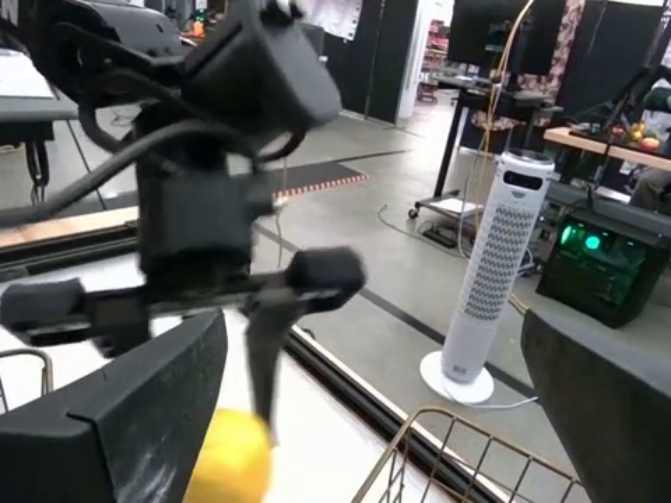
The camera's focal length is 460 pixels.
[request] How far vertically does the yellow lemon at <232, 470> sit from the gripper's forward line, in the gripper's own frame? Roughly is fine.
[reply] Down: 120 mm.
[request] Say whether the arm needs to shift left or right to align with the yellow lemon at <232, 470>.
[reply] Left.
[request] How far ahead of the fingertips, along the gripper's axis, is the yellow lemon at <232, 470>? Roughly is fine.
[reply] 74 mm.
